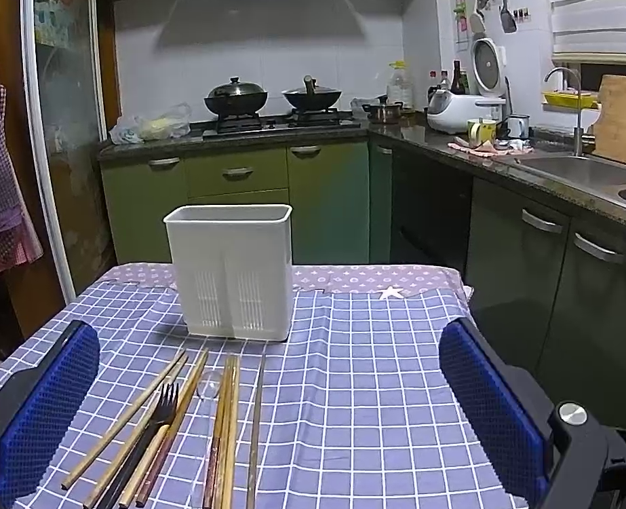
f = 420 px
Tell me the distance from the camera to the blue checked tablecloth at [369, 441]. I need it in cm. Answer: 35.4
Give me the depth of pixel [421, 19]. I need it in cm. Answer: 203.1
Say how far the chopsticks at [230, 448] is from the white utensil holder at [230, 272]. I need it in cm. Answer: 20.5
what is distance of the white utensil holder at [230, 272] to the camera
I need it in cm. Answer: 47.4
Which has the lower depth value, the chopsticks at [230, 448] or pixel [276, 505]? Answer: pixel [276, 505]
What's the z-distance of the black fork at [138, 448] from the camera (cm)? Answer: 33.6
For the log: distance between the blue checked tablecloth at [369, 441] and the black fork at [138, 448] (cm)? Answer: 21.2
